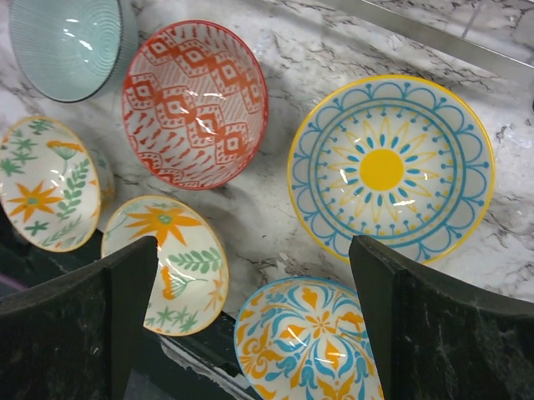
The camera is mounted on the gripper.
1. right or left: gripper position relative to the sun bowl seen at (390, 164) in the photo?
Left
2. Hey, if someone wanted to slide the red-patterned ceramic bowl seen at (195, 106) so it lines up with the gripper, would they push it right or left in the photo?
Right
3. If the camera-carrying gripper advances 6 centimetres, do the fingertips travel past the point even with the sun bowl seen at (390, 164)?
No
